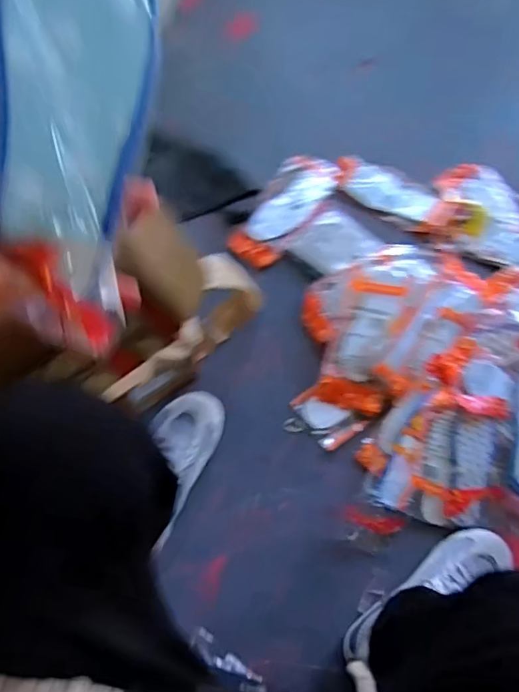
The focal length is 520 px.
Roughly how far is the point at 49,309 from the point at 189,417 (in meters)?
0.495

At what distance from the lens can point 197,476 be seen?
714mm

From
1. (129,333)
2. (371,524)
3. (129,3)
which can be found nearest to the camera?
(129,3)

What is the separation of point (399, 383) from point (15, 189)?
2.023ft

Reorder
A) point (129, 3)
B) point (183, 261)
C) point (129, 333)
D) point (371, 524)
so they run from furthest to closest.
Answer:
point (129, 333) → point (371, 524) → point (183, 261) → point (129, 3)

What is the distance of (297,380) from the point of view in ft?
2.583

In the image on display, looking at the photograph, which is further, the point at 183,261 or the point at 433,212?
the point at 433,212

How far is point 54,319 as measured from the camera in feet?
0.808

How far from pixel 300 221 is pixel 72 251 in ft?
2.203

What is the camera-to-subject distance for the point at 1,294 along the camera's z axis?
22.8cm

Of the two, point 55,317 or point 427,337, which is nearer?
point 55,317

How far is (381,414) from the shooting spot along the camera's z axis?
2.452ft

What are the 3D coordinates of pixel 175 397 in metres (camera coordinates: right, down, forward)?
(-0.124, 0.076, 0.772)

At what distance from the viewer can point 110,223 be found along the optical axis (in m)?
0.239

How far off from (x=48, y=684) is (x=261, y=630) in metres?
0.473

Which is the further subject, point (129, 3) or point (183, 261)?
point (183, 261)

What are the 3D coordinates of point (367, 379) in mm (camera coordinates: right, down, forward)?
(157, 48, 756)

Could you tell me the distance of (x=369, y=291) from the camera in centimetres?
78.4

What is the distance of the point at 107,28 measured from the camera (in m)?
0.226

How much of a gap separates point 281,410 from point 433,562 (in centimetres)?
28.5

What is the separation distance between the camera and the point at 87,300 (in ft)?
0.801

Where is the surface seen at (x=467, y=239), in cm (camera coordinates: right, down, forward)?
(33.5, -17.1, 84.3)

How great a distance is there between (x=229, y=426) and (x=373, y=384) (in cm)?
21.7
